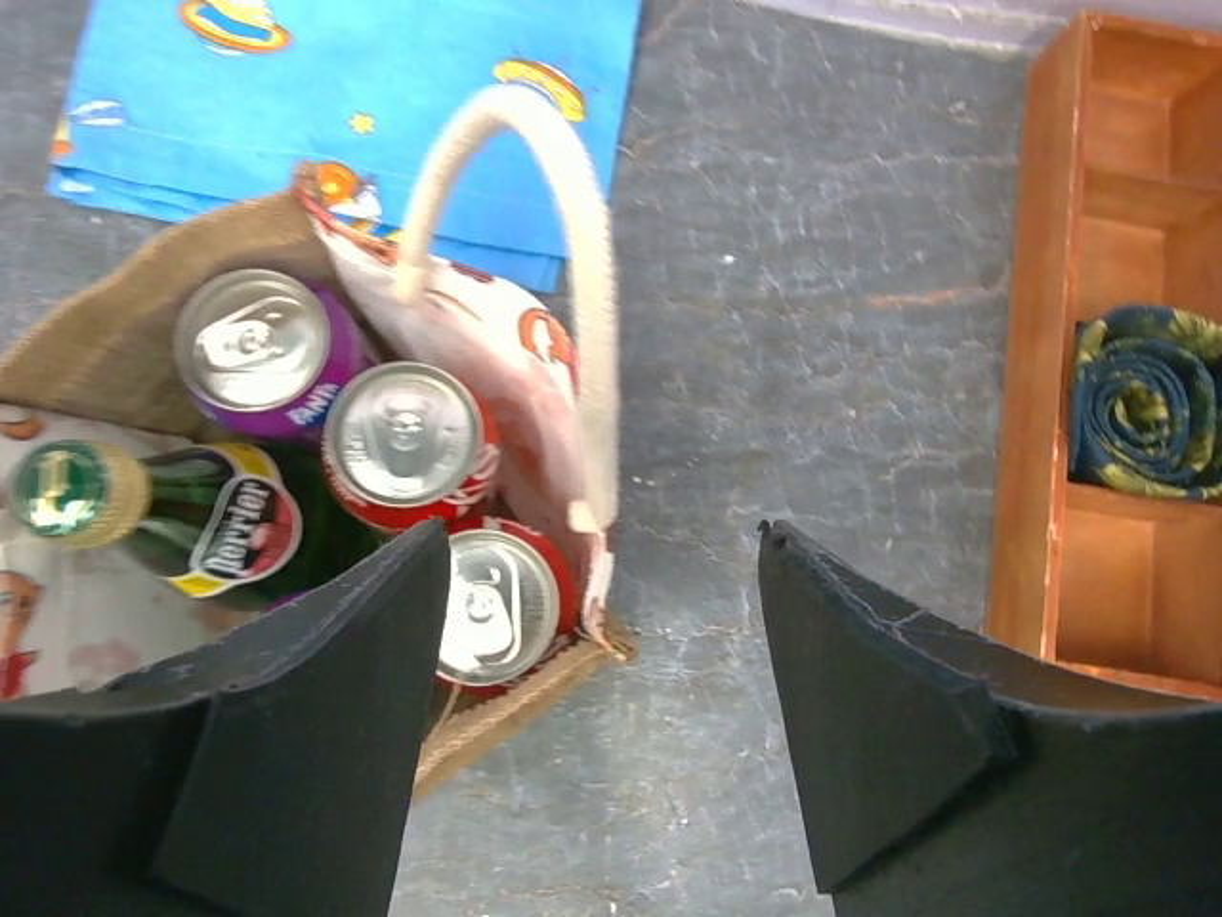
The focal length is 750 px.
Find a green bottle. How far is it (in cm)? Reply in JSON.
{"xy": [86, 493], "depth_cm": 18.6}
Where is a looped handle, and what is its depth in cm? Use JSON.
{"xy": [583, 247], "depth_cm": 15.5}
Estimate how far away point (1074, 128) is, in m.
0.380
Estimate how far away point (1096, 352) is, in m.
0.339
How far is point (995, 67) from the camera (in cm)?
43.5
